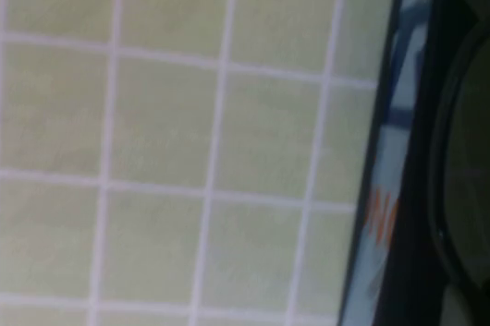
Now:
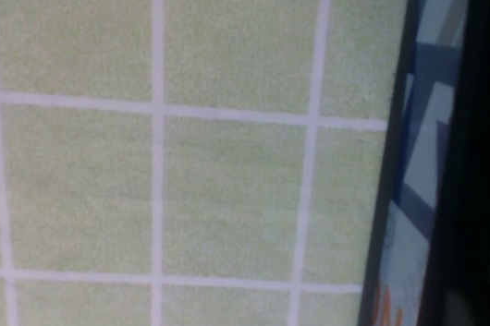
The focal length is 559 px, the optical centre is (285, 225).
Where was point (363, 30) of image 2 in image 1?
[363, 19]
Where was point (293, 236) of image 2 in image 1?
[307, 166]
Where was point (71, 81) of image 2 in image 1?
[161, 42]
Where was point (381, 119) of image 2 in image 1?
[372, 82]
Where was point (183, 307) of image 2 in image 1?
[224, 216]
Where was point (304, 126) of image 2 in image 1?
[319, 84]
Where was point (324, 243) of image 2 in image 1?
[329, 172]
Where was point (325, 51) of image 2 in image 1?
[337, 32]
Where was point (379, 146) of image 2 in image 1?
[371, 102]
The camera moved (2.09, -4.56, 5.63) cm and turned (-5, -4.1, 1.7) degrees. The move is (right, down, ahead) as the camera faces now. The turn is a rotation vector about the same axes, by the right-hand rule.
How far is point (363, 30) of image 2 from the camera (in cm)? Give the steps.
Same point in image 1: (363, 19)
Lens distortion: small
Corrected for the turn = (363, 19) rotated by (5, 4.1, -1.7) degrees = (401, -44)
Shift in y = -44 - 30 = -74 px
Pixels from centre = -44 - 225 = -269 px
Depth = (focal length × move down - pixels from centre × move ahead) / shift = (559 × (-4.56) - (-269) × 5.63) / (-74) = (-2549.04 - (-1514.47)) / (-74) = -1034.57 / (-74) = 14.0 cm
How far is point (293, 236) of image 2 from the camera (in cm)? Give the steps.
Same point in image 1: (307, 166)
Lens distortion: small
Corrected for the turn = (307, 166) rotated by (5, 4.1, -1.7) degrees = (345, 114)
Shift in y = 114 - 236 = -122 px
Pixels from centre = 114 - 225 = -111 px
Depth = (focal length × move down - pixels from centre × move ahead) / shift = (559 × (-4.56) - (-111) × 5.63) / (-122) = (-2549.04 - (-624.93)) / (-122) = -1924.11 / (-122) = 15.8 cm
